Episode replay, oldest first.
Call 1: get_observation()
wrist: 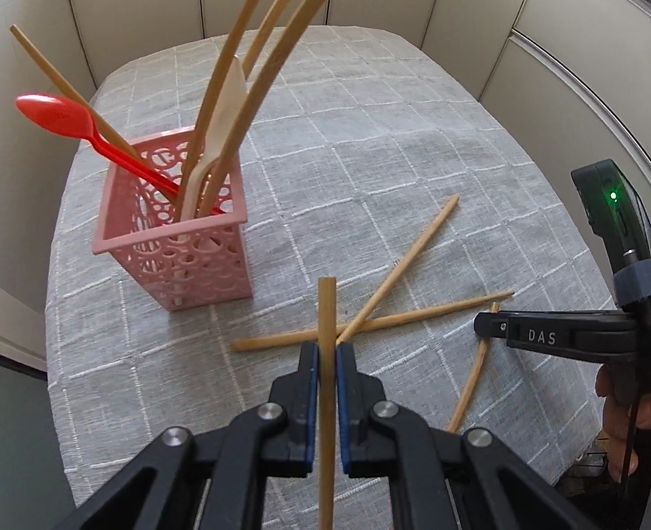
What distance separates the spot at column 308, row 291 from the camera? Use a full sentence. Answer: The camera sees the spot at column 308, row 291 at a depth of 8.6 in.
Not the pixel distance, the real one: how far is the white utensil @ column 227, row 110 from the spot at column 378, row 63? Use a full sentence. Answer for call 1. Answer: A straight line from the white utensil @ column 227, row 110 to the spot at column 378, row 63 would be 15.6 in long.
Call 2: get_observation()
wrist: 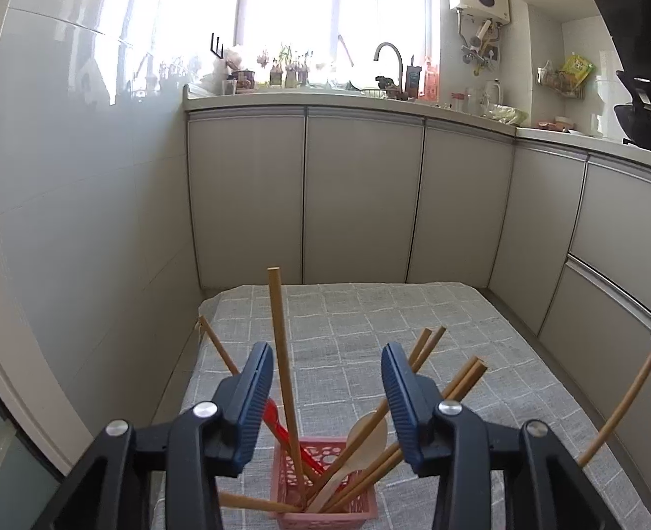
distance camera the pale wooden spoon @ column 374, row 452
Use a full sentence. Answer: In camera coordinates, the pale wooden spoon @ column 374, row 452 has a depth of 7.6 in.
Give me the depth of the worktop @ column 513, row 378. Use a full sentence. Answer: The camera is separated from the worktop @ column 513, row 378 by 15.9 in.
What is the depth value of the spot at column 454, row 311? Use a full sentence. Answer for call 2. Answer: The spot at column 454, row 311 sits 22.9 in from the camera.
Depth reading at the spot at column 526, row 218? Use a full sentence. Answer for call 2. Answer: The photo places the spot at column 526, row 218 at a depth of 36.4 in.
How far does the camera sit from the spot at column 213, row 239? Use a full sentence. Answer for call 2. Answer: The distance between the lens and the spot at column 213, row 239 is 39.7 in.
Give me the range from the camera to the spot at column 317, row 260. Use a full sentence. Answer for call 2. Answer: The camera sees the spot at column 317, row 260 at a depth of 42.1 in.
